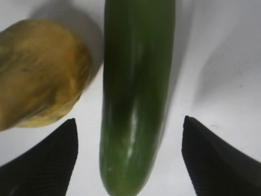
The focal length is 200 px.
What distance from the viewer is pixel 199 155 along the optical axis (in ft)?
0.316

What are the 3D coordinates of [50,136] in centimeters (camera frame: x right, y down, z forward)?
(-3.8, 2.2, 9.6)

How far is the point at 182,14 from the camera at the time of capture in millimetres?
156

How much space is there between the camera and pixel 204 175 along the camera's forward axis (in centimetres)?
9.1

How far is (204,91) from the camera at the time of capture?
6.75 inches

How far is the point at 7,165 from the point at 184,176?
6.77 inches

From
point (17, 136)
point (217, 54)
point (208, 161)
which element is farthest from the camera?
point (17, 136)

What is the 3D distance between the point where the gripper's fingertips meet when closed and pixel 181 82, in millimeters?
75

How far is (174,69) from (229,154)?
0.100 meters

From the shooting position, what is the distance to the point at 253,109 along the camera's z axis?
6.60 inches

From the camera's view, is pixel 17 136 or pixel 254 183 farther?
pixel 17 136

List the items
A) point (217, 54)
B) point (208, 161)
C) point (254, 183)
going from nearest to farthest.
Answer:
point (254, 183) < point (208, 161) < point (217, 54)

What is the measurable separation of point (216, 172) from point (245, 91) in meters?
0.109

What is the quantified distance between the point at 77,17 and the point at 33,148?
12.4 centimetres

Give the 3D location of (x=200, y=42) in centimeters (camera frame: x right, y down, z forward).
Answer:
(5.5, -3.8, 15.9)

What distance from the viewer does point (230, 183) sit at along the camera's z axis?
0.223 feet

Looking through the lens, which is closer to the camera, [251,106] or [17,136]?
[251,106]

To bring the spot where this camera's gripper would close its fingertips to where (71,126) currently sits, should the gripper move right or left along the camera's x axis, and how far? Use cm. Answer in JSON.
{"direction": "left", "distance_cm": 3.1}

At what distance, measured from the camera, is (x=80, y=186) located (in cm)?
23.8

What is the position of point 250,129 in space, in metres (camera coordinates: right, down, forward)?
(0.102, 0.033, 0.173)

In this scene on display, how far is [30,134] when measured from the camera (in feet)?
0.751

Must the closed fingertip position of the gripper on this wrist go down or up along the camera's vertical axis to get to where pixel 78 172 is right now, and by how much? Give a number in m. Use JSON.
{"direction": "down", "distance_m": 0.069}

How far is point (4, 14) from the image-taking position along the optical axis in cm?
18.7

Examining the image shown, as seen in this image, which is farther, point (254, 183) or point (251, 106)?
point (251, 106)

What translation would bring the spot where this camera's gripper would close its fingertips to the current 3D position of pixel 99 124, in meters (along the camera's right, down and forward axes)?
(-0.031, 0.010, 0.085)

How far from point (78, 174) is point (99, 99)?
0.100 metres

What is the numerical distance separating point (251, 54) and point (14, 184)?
6.61 inches
